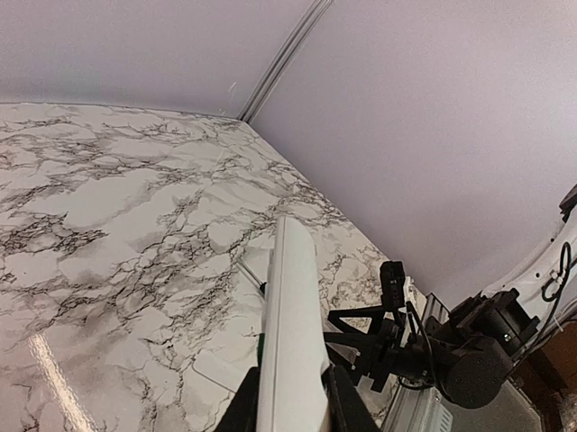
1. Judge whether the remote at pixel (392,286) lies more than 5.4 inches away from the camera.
yes
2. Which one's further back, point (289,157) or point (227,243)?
point (289,157)
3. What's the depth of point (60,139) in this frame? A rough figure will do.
about 14 inches
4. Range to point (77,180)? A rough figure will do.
about 13 inches
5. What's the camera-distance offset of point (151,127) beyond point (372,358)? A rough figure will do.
about 9 inches
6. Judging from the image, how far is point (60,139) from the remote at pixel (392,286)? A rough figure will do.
about 20 inches
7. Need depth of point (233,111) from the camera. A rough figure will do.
about 33 inches
